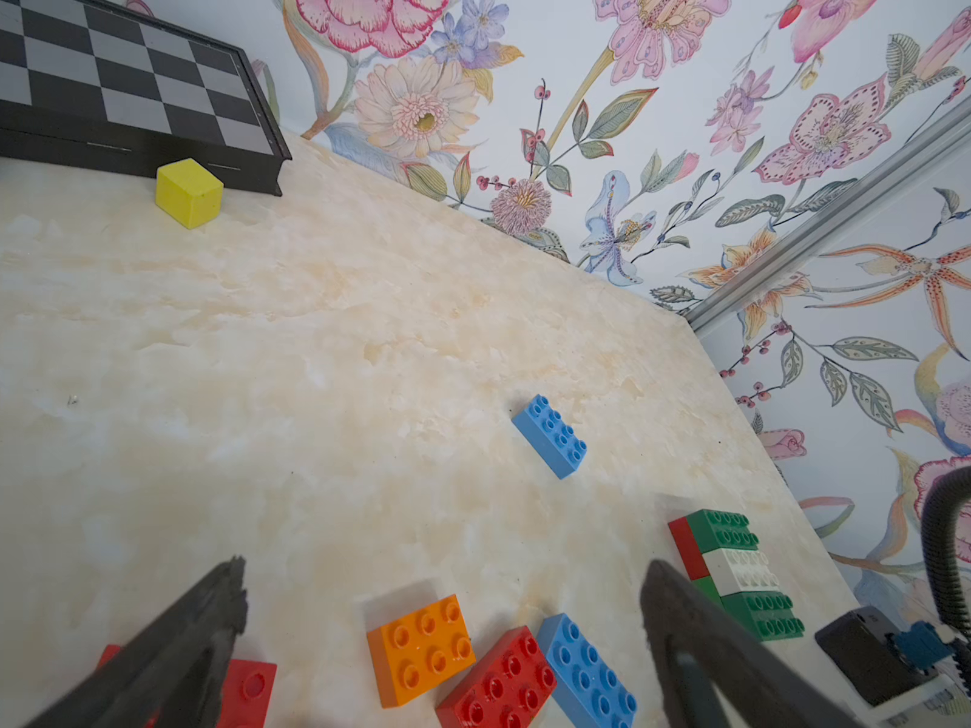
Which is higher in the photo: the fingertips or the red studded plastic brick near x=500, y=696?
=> the fingertips
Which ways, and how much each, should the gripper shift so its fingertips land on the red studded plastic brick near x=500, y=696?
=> right 1.1 in, then down 6.0 in, then forward 2.0 in
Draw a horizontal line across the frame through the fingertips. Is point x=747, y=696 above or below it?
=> below
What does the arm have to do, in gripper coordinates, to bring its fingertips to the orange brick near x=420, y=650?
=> left 0.5 in, then down 5.0 in, then forward 2.3 in
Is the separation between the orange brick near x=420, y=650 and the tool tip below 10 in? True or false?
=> true
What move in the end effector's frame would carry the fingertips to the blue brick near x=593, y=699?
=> right 3.4 in, then down 7.2 in, then forward 2.5 in
